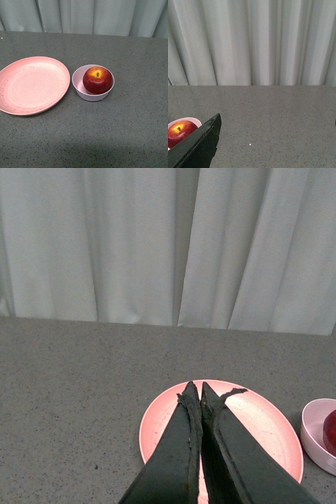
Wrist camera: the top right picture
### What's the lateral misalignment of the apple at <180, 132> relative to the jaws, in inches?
8.7 to the left

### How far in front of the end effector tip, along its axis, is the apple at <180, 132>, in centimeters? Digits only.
16.7

